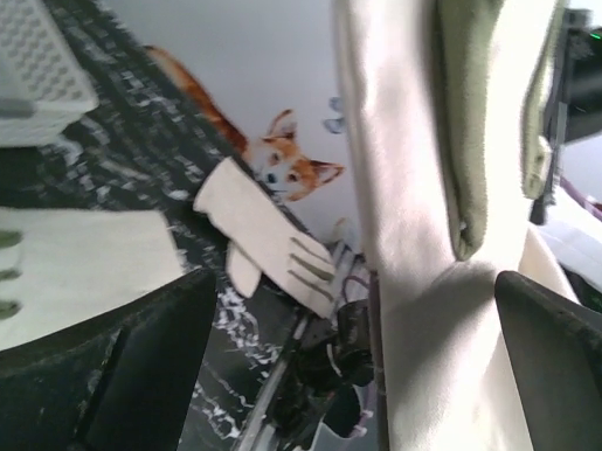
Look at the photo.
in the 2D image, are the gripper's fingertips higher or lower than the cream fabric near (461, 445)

Higher.

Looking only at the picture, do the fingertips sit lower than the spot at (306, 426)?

No.

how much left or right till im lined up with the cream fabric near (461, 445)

3.6 cm right.

